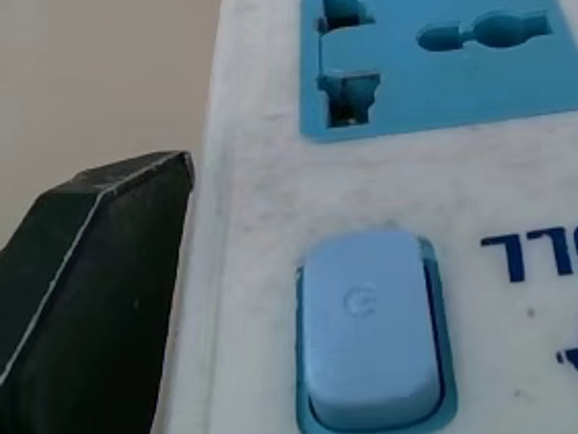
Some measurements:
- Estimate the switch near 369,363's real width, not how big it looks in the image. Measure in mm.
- 11 millimetres
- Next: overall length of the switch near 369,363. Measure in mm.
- 17 millimetres
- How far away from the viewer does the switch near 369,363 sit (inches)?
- 2.6 inches
